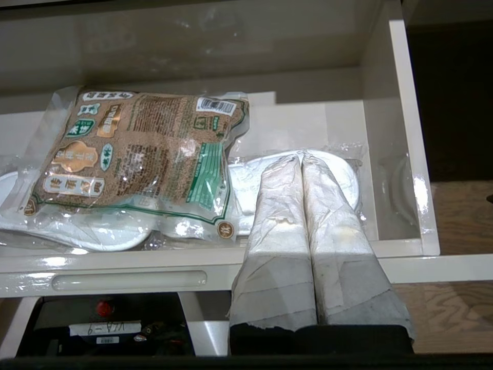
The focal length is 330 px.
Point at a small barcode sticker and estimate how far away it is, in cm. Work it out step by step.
Position in the image: (207, 104)
Edge pixels: (196, 103), (235, 109)
Size in the image = √((235 - 196)² + (109 - 103)²) = 39 px
Physical size ≈ 5.5 cm
Distance = focal length · physical size / size in the image = 330 · 5.5 / 39 = 46.5 cm
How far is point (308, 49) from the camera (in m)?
0.460
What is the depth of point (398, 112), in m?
0.345
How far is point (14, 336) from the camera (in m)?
0.590
